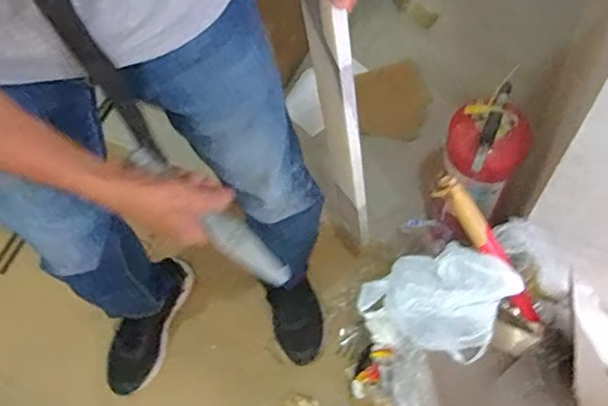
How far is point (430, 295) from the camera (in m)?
0.78
